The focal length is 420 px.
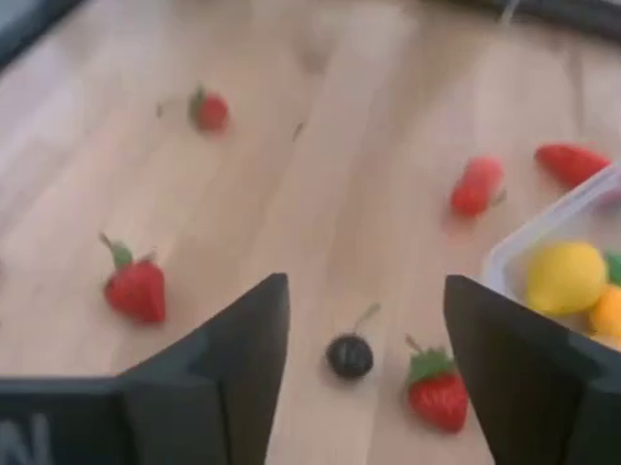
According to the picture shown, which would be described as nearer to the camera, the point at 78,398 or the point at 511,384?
the point at 78,398

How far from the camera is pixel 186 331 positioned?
0.764ft

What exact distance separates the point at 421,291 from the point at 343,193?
0.294 ft

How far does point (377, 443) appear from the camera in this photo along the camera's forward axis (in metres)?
0.218

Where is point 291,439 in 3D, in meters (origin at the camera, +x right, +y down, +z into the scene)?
(-0.009, 0.106, 0.213)

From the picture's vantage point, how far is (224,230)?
27.5 cm

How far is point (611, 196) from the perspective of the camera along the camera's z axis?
0.318m

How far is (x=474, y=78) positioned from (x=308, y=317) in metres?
0.308

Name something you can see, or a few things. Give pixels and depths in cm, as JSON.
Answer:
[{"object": "strawberry", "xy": [440, 394], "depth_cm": 21.4}, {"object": "dark cherry", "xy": [349, 357], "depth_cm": 22.2}]

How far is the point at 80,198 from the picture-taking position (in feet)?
0.897

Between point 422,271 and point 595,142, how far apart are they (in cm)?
24.7

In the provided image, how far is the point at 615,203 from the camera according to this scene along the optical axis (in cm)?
33.0

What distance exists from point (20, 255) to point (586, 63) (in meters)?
0.563

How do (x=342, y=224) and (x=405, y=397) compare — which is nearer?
(x=405, y=397)

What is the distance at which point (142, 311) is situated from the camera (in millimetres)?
225

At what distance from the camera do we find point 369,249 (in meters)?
0.283

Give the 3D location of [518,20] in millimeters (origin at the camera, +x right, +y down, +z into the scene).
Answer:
(247, -253, 487)

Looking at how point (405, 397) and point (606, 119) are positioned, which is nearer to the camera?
point (405, 397)
